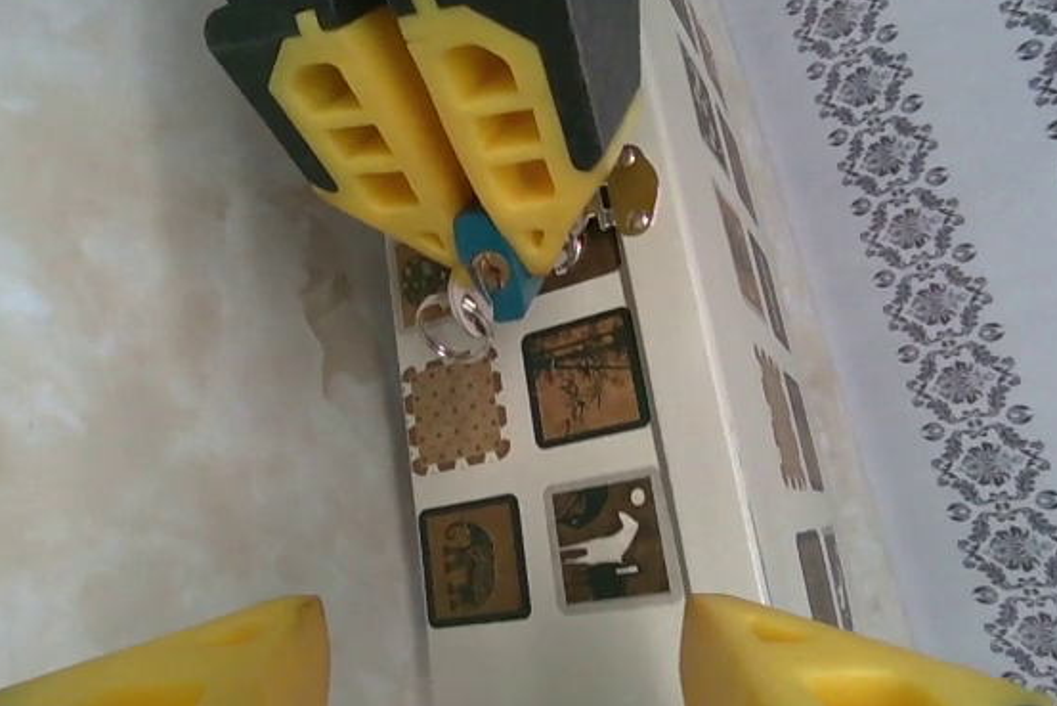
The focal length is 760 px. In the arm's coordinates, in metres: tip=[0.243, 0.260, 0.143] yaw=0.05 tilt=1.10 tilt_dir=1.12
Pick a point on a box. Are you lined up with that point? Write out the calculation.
Box: at (538, 645)
Spot straight below the gripper: (121, 670)
Error right in the picture ≈ 0.064 m
Error up in the picture ≈ 0.005 m
Picture right, in the arm's axes = (cos(yaw), sin(yaw)) = (cos(0.05), sin(0.05)) = (0.999, 0.050)
Picture up, in the arm's axes = (-sin(yaw), cos(yaw)) = (-0.050, 0.999)
Move = error right × picture right + error up × picture up = 0.064 × (0.999, 0.050) + 0.005 × (-0.050, 0.999) = (0.064, 0.008) m
Target = tip + move = (0.243, 0.260) + (0.064, 0.008) = (0.307, 0.268) m
Length of the move = √(0.064² + 0.008²) = 0.064 m
Lined up (within 0.02 m)? 0.064 ≥ 0.02, so no
